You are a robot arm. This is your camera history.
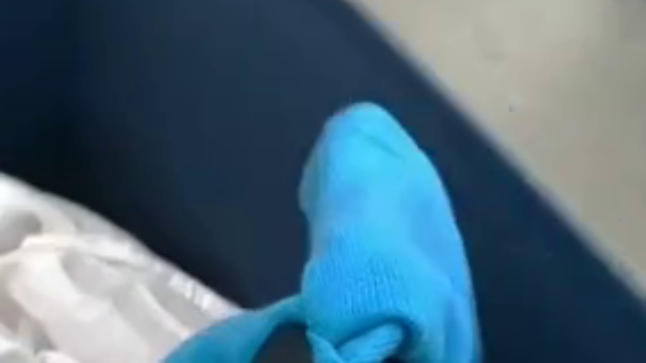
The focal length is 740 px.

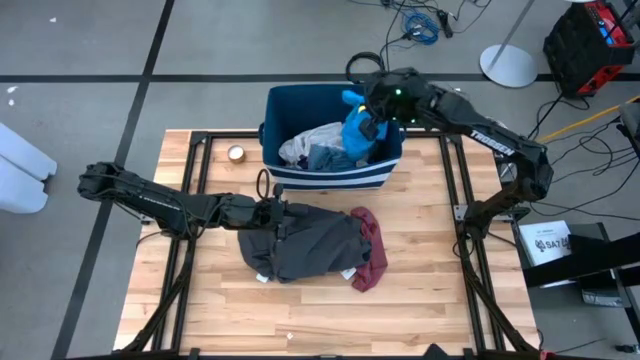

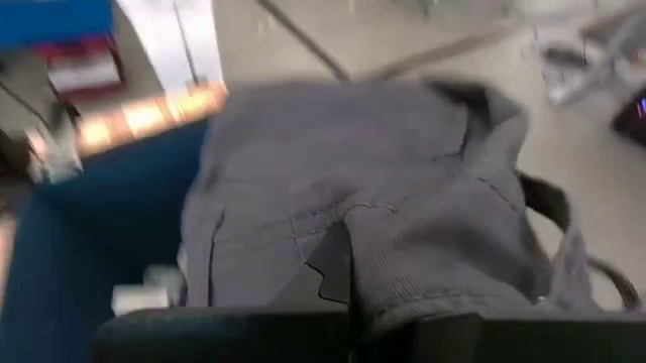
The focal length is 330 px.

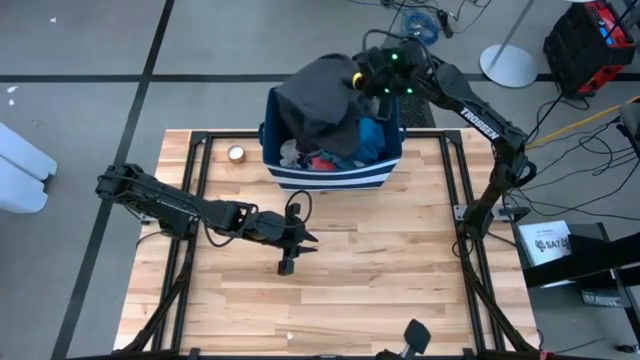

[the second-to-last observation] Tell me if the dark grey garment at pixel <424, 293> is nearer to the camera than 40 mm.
no
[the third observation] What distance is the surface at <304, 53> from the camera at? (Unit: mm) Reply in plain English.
The depth is 2186 mm.
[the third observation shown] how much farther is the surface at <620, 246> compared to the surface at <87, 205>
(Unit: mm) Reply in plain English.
Approximately 1060 mm.
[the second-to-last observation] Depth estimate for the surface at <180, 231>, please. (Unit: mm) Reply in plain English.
383 mm or so.
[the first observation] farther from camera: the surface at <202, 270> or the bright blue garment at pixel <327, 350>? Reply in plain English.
The surface at <202, 270> is further.
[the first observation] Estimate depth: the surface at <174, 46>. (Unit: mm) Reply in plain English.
About 316 mm.
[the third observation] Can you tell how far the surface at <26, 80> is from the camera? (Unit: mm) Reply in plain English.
Looks like 1854 mm.
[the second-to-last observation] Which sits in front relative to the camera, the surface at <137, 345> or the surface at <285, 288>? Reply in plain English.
The surface at <137, 345> is closest.
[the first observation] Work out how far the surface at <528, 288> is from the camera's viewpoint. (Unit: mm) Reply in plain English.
Around 223 mm.
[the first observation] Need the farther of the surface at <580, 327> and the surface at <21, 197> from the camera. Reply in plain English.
It's the surface at <21, 197>.
